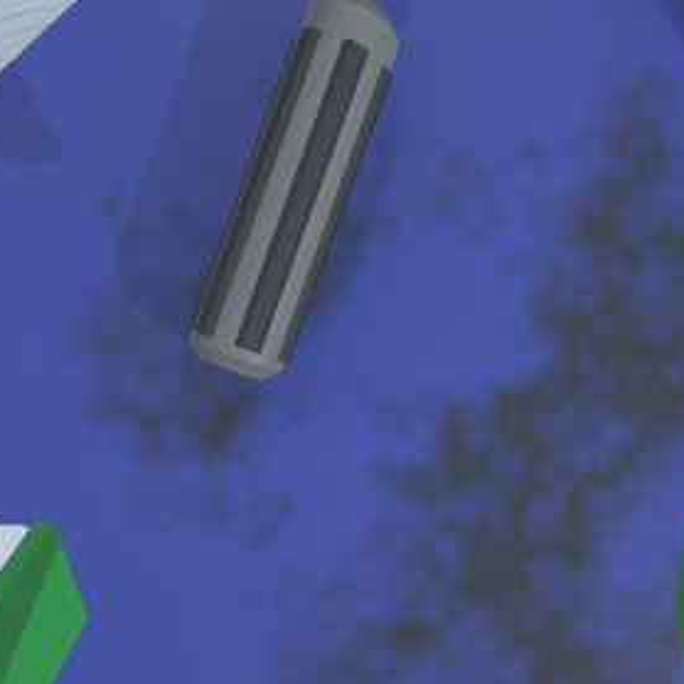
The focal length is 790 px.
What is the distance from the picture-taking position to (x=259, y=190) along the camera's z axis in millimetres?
160

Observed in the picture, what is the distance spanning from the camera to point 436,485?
0.565 ft

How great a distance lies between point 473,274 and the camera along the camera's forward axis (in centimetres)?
17.5

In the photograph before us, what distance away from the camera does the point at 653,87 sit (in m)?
0.174

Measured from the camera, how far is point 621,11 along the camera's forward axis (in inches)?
6.90

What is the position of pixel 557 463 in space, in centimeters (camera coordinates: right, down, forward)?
(4.9, 2.7, 17.0)

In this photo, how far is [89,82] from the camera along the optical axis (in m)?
0.184

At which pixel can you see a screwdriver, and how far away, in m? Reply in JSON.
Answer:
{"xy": [311, 148], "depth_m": 0.158}

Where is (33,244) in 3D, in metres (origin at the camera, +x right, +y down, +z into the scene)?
(-0.065, -0.020, 0.183)

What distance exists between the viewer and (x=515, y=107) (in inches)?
6.93

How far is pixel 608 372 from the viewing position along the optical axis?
0.559 ft
